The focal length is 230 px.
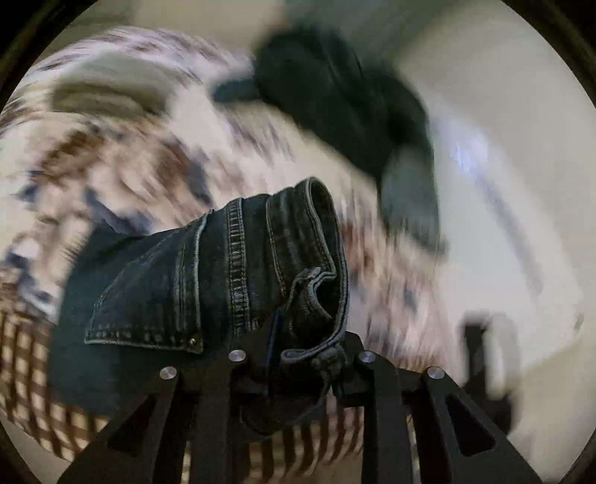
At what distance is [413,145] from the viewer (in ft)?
2.27

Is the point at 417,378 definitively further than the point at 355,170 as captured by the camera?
No

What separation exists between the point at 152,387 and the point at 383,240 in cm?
58.2

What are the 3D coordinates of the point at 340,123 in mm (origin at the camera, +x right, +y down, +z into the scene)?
(127, -394, 616)

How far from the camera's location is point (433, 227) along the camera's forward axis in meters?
0.62

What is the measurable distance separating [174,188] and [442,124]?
1.06 m

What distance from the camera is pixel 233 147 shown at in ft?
1.44

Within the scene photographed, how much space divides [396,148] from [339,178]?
11.95 inches

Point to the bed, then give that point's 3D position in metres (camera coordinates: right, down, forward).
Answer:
(123, 156), at (-0.301, -0.161, 0.278)

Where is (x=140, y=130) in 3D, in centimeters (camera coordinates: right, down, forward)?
(-31.6, -23.9, 32.3)

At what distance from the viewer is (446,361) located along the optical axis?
49.0 cm

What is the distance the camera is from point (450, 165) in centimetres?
70.2

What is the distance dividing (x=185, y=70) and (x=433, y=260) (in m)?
1.06

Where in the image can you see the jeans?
[238, 268]

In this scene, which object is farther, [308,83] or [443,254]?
[443,254]

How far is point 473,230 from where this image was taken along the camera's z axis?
0.58 metres

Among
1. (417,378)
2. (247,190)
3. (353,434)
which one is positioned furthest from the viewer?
(247,190)

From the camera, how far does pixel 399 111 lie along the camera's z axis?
0.65 meters

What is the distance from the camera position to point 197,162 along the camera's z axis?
36.5cm
